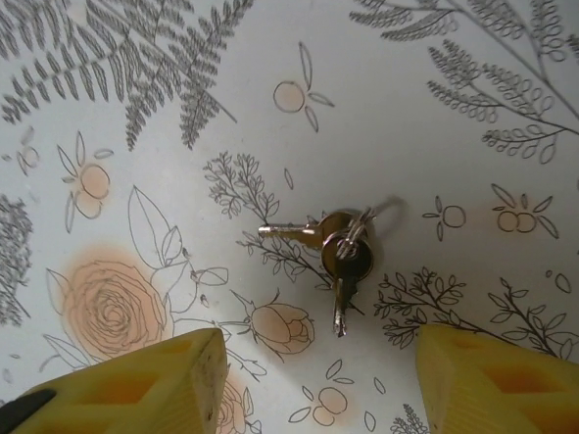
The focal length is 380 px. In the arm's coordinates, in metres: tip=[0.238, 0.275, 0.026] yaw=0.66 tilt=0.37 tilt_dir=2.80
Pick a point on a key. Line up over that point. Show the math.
Key: pixel (347, 271)
Going straight down, the gripper lands at: (330, 319)
Gap right in the image ≈ 0.005 m
Gap up in the image ≈ 0.014 m
Image right, in the arm's axes = (cos(yaw), sin(yaw)) = (cos(0.66), sin(0.66)) = (0.790, 0.613)
Image up, in the arm's axes = (-sin(yaw), cos(yaw)) = (-0.613, 0.790)
Move = gap right × image right + gap up × image up = 0.005 × (0.790, 0.613) + 0.014 × (-0.613, 0.790) = (-0.005, 0.014) m
Target = tip + move = (0.238, 0.275) + (-0.005, 0.014) = (0.233, 0.289) m
Length of the move = √((-0.005)² + 0.014²) = 0.015 m
Already lined up (within 0.02 m)? 0.015 < 0.02, so yes
